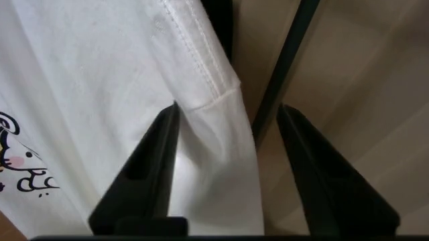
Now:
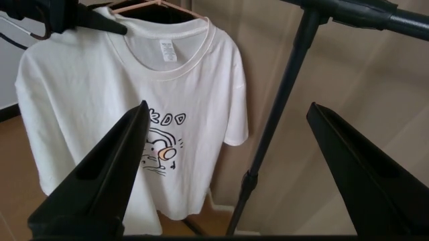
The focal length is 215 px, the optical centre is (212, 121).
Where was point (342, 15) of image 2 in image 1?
out of view
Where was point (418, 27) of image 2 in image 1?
out of view
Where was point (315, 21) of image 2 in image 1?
out of view
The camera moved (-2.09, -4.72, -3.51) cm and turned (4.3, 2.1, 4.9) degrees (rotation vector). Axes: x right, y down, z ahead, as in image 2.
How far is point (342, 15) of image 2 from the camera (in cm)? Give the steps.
Match in image 1: out of view, so can't triangulate
Depth ≈ 21.2 cm
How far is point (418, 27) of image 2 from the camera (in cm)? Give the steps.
Match in image 1: out of view, so can't triangulate
Depth ≈ 18.7 cm
